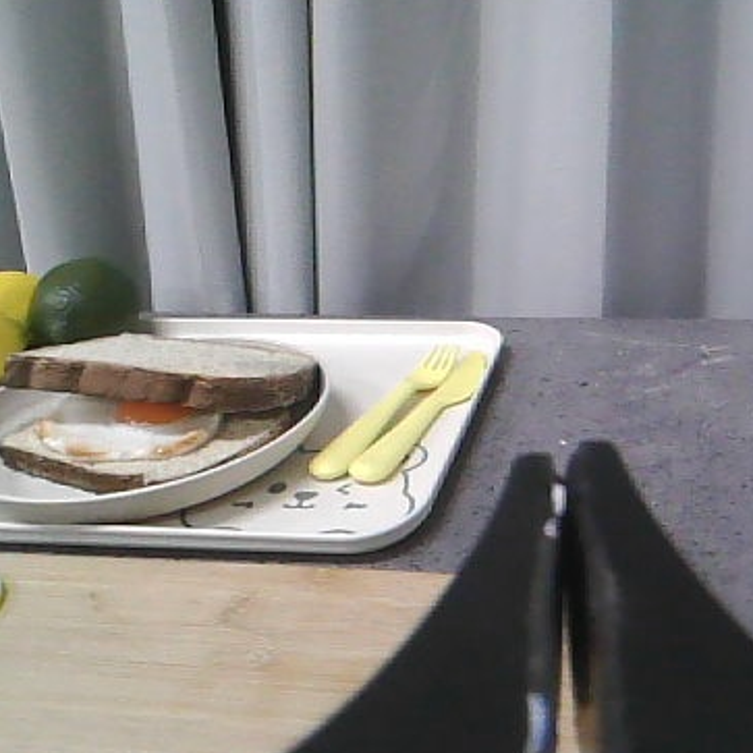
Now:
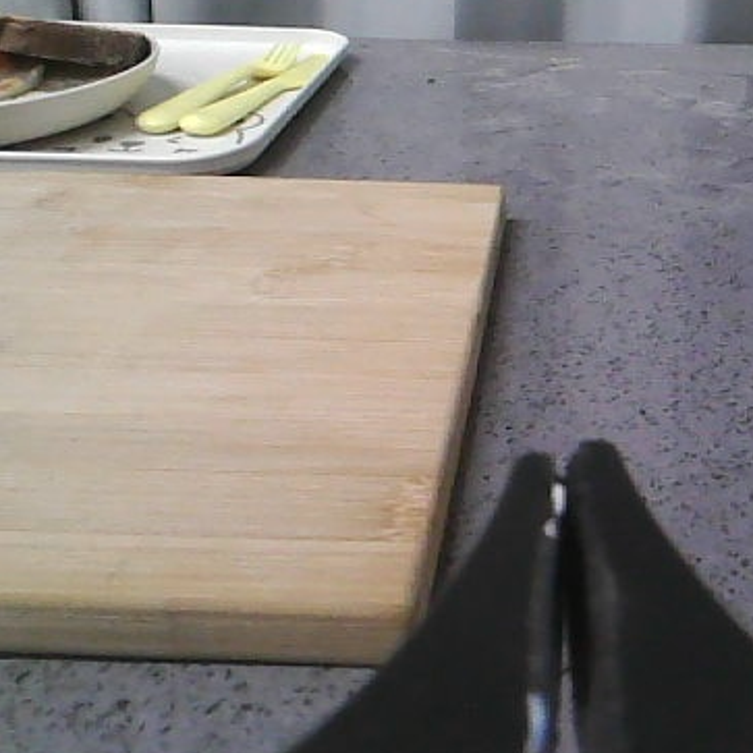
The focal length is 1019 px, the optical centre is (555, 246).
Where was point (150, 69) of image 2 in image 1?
[322, 401]
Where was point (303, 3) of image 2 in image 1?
[458, 281]
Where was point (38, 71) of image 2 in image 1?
[219, 416]
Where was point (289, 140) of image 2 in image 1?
[452, 482]
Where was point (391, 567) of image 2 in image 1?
out of view
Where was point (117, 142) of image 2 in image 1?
[291, 492]
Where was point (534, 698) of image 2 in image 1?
on the gripper
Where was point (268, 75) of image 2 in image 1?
[430, 388]
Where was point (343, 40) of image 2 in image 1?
[497, 336]
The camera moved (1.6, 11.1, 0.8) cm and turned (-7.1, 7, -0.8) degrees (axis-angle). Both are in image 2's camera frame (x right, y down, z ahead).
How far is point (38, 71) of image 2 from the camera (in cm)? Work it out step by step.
Same point in image 1: (219, 416)
Lens distortion: small
With the camera's turn undone = (219, 416) rotated by (7.1, -7, 0.8) degrees = (78, 288)
Shift in y = 288 - 71 = 217 px
Pixels from centre = 288 - 246 = 42 px
Depth = (focal length * move down - pixels from centre * move ahead) / shift = (1019 * 11.1 - 42 * 0.8) / 217 = (11310.9 - 33.6) / 217 = 11277.3 / 217 = 52.0 cm
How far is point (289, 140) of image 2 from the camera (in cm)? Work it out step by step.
Same point in image 1: (452, 482)
Lens distortion: small
With the camera's turn undone = (452, 482) rotated by (7.1, -7, 0.8) degrees = (325, 353)
Shift in y = 353 - 140 = 213 px
Pixels from centre = 353 - 246 = 107 px
Depth = (focal length * move down - pixels from centre * move ahead) / shift = (1019 * 11.1 - 107 * 0.8) / 213 = (11310.9 - 85.6) / 213 = 11225.3 / 213 = 52.7 cm
